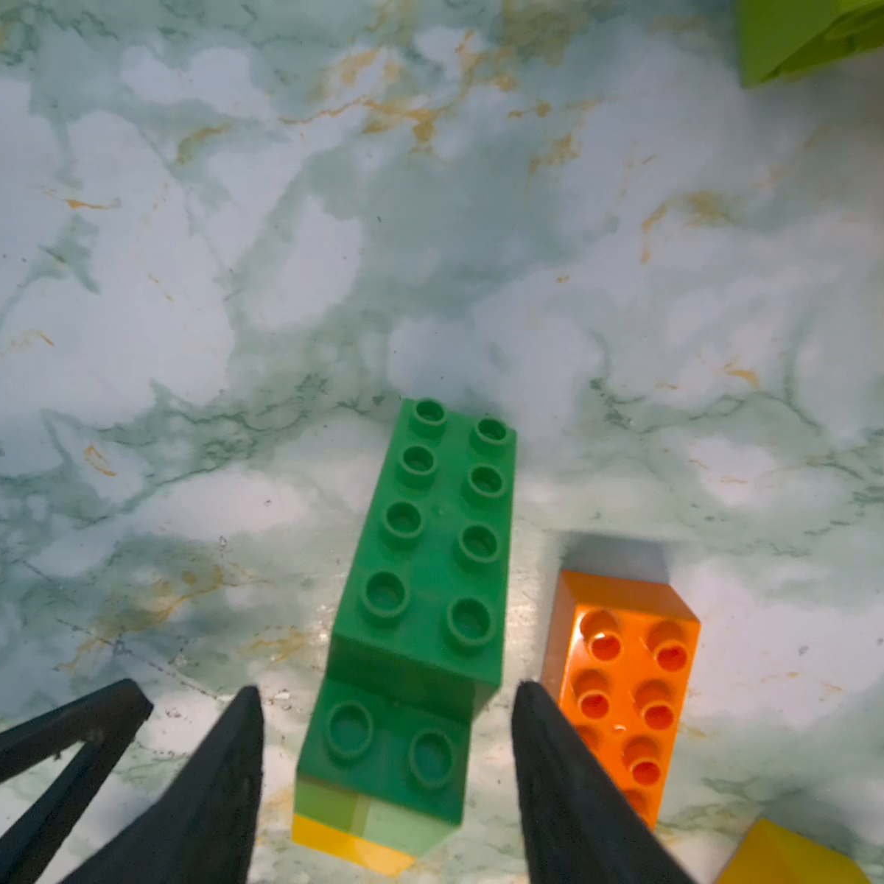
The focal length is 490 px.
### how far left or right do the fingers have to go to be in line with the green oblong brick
The sideways correction needed to align the end effector with the green oblong brick is 12 mm to the right.

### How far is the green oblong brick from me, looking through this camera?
The depth of the green oblong brick is 99 mm.

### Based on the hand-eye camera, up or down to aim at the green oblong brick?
As shown by the wrist cam, the gripper reaches the green oblong brick in aim by moving up.

